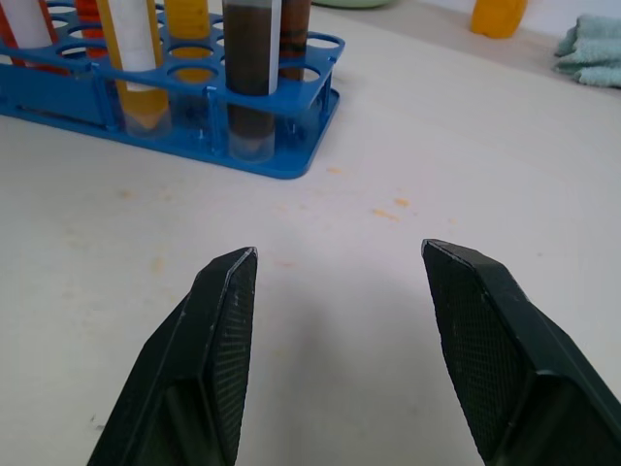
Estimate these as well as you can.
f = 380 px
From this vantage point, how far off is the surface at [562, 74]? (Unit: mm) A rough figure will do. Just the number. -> 416
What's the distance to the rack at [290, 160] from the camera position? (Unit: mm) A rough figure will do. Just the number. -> 236
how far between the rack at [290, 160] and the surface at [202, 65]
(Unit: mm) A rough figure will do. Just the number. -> 77
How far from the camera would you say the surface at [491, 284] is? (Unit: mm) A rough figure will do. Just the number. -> 70
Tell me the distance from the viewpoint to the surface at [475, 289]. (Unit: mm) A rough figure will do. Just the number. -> 72
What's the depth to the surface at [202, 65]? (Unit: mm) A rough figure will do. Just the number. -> 229
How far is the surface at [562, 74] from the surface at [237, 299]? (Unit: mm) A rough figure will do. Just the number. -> 483
